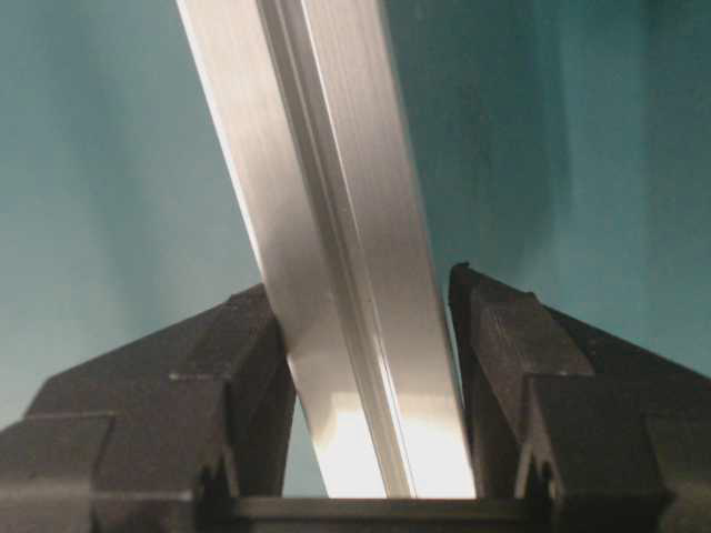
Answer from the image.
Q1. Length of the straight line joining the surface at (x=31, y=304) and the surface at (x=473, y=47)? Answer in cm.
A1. 17.7 cm

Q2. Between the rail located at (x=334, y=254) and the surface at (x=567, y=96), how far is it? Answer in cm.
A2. 13.3 cm

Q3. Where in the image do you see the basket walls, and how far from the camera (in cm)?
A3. no basket walls visible

